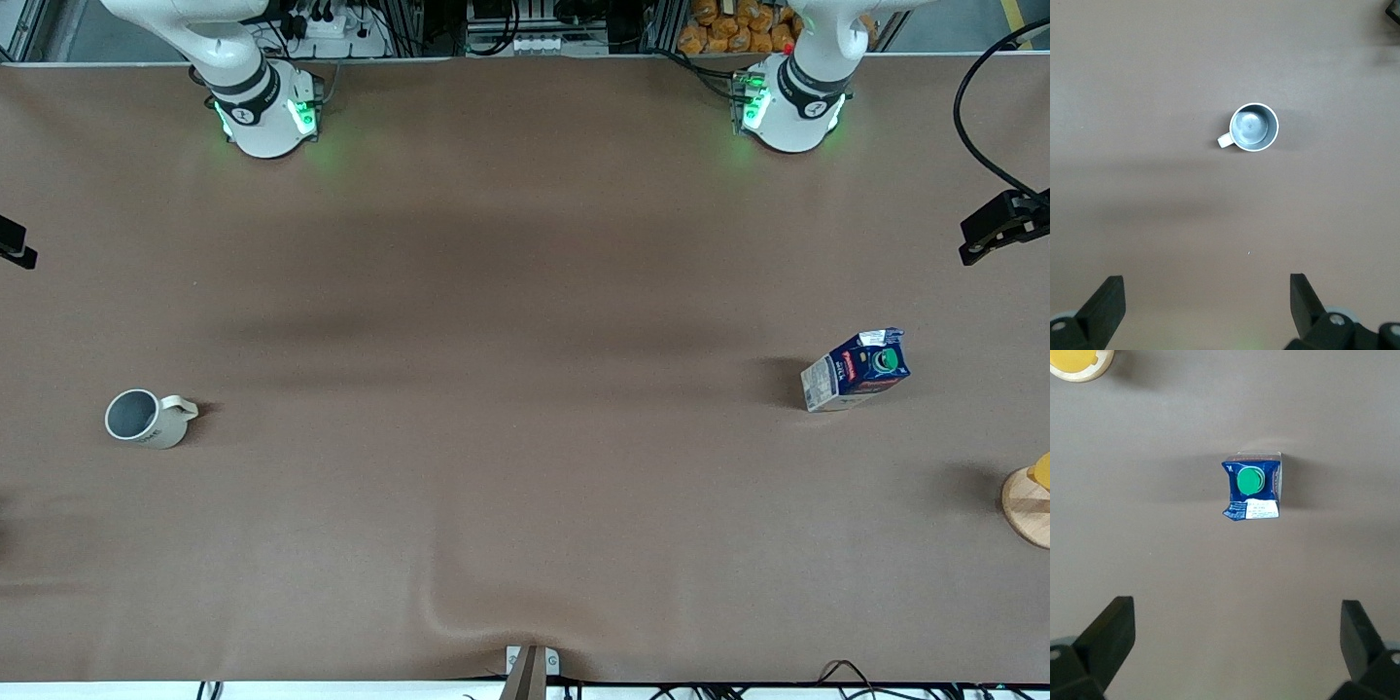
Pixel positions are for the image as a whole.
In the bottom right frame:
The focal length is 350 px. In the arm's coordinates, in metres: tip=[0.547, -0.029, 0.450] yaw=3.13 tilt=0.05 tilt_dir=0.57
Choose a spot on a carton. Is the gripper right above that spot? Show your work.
Carton: at (1253, 486)
Spot straight below the gripper: (1261, 513)
Gap right in the picture ≈ -0.007 m
Gap up in the picture ≈ 0.034 m
Picture right, in the arm's axes = (cos(yaw), sin(yaw)) = (cos(3.13), sin(3.13)) = (-1.000, 0.012)
Picture up, in the arm's axes = (-sin(yaw), cos(yaw)) = (-0.012, -1.000)
Move = gap right × picture right + gap up × picture up = -0.007 × (-1.000, 0.012) + 0.034 × (-0.012, -1.000) = (0.007, -0.034) m
New position = tip + move = (0.547, -0.029) + (0.007, -0.034) = (0.554, -0.063) m
Distance to move = √(0.007² + (-0.034)²) = 0.035 m
Lined up (within 0.02 m)? 0.035 ≥ 0.02, so no
